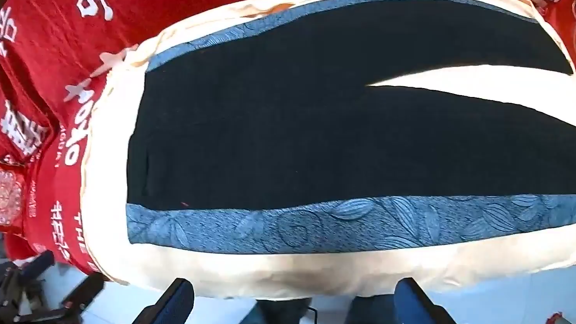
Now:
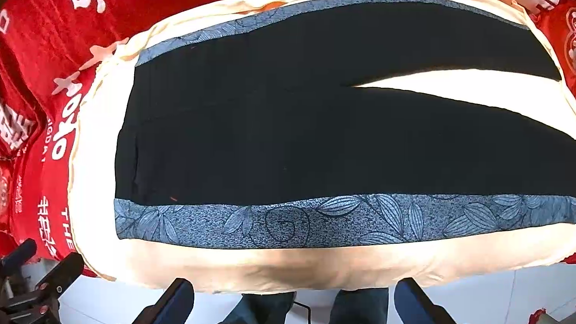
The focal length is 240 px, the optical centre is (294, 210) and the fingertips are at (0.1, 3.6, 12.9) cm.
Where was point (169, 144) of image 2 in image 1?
[180, 150]
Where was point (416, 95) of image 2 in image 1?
[429, 93]
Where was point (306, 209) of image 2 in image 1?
[319, 213]
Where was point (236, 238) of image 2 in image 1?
[248, 244]
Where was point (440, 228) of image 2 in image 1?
[457, 231]
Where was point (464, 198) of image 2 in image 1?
[481, 199]
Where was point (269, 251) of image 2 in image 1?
[281, 256]
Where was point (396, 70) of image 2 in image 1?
[408, 68]
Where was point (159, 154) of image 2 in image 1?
[170, 160]
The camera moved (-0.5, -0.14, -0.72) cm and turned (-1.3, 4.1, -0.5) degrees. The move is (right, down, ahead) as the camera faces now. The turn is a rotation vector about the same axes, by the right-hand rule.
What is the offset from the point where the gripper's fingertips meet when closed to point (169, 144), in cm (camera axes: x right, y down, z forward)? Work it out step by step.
Match in image 1: (180, 150)
Lens distortion: too large to triangulate
Depth: about 28.2 cm
Right of the camera: about -16.7 cm
Down from the camera: about -8.9 cm
From the fingertips = (right, down, depth) - fingertips = (-16.7, -8.9, 28.2) - (0.1, 3.6, 12.9) = (-16.8, -12.5, 15.3) cm
Between the fingers? no
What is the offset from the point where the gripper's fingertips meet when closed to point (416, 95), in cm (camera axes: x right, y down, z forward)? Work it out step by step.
Match in image 1: (429, 93)
Lens distortion: too large to triangulate
Depth: about 22.7 cm
Right of the camera: about 14.1 cm
Down from the camera: about -13.3 cm
From the fingertips = (right, down, depth) - fingertips = (14.1, -13.3, 22.7) - (0.1, 3.6, 12.9) = (14.0, -16.9, 9.8) cm
Between the fingers? no
